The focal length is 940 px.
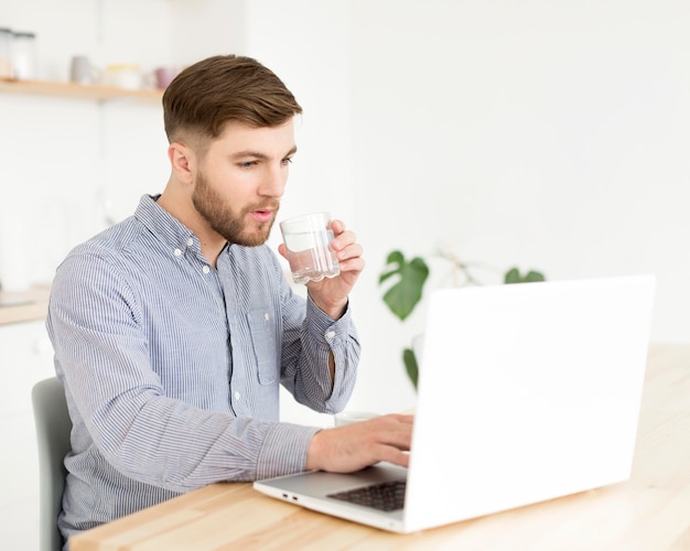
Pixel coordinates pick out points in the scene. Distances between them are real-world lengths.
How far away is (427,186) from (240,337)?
2449 mm

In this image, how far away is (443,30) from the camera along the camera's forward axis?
3951 mm

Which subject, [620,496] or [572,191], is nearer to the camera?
[620,496]

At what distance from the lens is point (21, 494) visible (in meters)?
2.82

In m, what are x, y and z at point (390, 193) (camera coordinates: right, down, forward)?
(0.20, -0.37, 4.18)

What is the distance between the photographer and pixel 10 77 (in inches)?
122

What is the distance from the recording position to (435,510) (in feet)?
3.49

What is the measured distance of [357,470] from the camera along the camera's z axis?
1.23 meters

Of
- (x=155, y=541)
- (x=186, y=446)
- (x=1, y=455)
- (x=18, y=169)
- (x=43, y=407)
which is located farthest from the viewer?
(x=18, y=169)

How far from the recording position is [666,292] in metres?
3.50

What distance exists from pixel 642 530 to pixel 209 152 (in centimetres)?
94

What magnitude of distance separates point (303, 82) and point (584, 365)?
9.84ft

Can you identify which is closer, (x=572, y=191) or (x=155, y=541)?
(x=155, y=541)

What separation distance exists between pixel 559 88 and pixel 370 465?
9.04ft

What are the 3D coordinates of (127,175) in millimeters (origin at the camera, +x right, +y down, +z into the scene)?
(-858, -393, 3695)

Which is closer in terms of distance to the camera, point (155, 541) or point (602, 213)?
point (155, 541)

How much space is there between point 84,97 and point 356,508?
9.13 ft

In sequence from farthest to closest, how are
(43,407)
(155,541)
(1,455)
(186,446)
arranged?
1. (1,455)
2. (43,407)
3. (186,446)
4. (155,541)

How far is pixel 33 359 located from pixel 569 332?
2.09m

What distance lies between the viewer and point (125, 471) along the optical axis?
1305 millimetres

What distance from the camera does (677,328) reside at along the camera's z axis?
137 inches

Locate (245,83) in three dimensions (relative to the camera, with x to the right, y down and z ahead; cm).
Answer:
(-17, -33, 161)

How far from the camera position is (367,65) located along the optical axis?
4195mm
